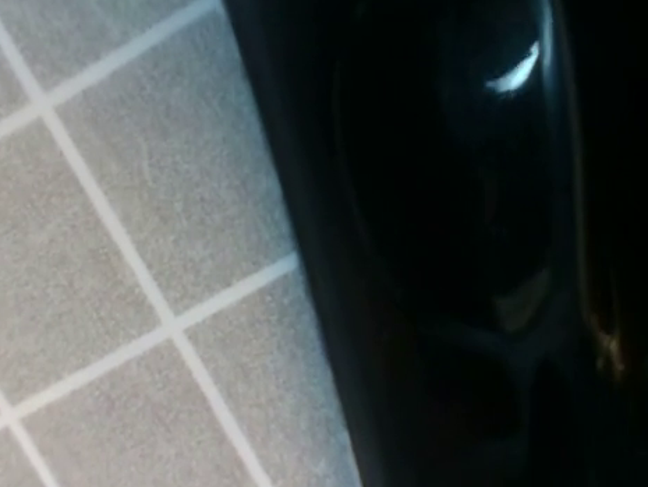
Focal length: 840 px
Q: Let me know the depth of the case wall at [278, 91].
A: 14.5 centimeters
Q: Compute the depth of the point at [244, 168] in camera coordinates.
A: 15.8 centimeters
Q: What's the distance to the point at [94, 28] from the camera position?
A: 15.7 centimeters
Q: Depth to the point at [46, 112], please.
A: 16.0 centimeters
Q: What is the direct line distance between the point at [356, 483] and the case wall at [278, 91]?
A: 7.7 centimeters
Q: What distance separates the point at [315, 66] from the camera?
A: 14.3 centimeters
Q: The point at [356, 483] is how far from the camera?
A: 16.4 centimeters
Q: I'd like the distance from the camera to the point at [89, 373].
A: 16.6 centimeters
